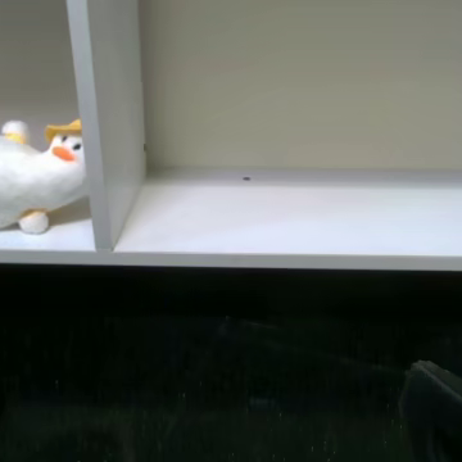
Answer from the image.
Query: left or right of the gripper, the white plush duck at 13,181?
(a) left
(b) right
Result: a
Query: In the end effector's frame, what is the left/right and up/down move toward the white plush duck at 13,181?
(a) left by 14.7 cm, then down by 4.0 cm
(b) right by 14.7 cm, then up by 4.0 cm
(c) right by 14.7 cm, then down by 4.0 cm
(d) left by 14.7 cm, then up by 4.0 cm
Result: a
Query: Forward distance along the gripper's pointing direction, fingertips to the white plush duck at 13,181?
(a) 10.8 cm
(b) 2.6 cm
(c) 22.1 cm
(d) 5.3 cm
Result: c
